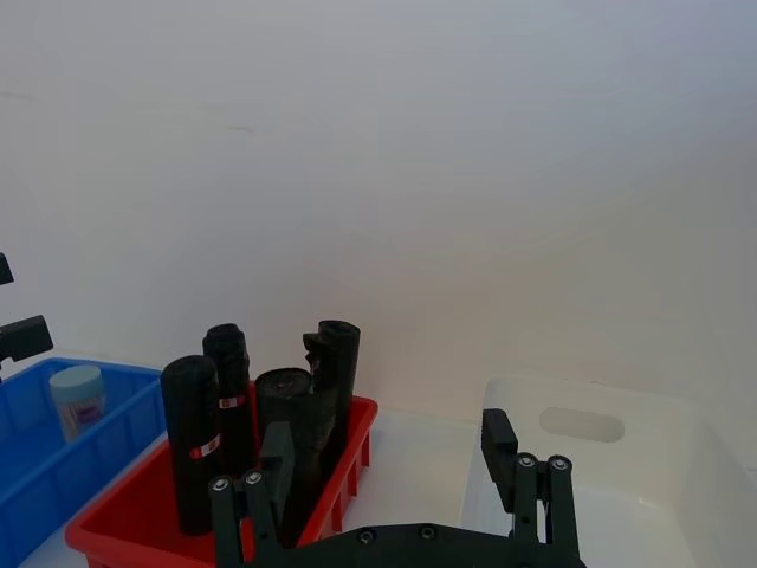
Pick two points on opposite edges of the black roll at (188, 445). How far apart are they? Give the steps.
Real span ≈ 3.9 cm
Edges: (171, 448), (220, 442)
Span in the image = √((220 - 171)² + (448 - 442)²) = 49 px
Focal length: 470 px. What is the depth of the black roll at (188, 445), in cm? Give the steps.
Distance from the camera = focal length · real span / span in the image = 470 · 3.9 / 49 = 37.4 cm
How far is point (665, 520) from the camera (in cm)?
43.1
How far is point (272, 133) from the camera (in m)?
0.555
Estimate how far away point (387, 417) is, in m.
0.607
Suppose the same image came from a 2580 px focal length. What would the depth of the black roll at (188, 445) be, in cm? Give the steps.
Distance from the camera = focal length · real span / span in the image = 2580 · 3.9 / 49 = 205.3 cm
